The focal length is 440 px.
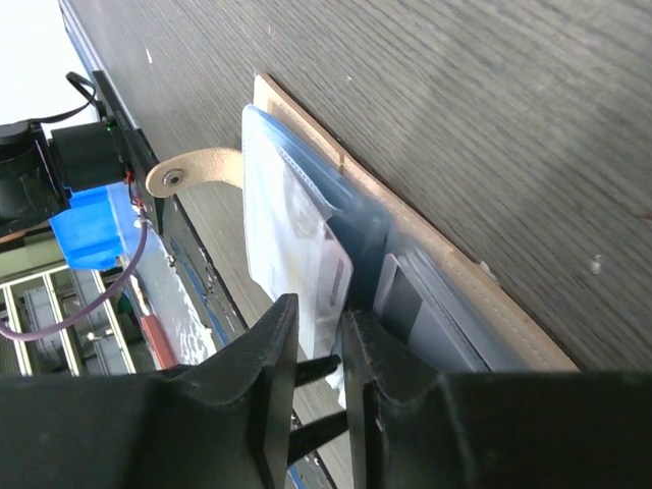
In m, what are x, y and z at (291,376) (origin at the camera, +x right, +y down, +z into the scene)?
(-0.010, 0.038, 0.127)

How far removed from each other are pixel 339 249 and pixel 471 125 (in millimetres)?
50

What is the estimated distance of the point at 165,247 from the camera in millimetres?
454

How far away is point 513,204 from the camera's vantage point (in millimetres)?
87

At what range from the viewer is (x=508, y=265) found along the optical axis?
93 millimetres

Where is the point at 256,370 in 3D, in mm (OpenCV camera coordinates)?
(-13, 24, 82)

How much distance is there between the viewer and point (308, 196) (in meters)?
0.131

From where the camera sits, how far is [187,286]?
1.358 feet

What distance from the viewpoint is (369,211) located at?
0.123m

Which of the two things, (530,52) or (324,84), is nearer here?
(530,52)

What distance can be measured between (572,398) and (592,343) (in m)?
0.059

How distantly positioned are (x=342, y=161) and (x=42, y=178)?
37.6 centimetres

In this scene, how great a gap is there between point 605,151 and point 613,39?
0.65 inches

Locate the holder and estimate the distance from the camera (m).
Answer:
[431,307], 0.104 m

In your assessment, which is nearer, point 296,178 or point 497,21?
point 497,21

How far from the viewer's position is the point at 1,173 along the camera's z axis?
368 mm

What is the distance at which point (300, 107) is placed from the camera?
0.471ft

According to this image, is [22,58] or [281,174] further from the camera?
[22,58]
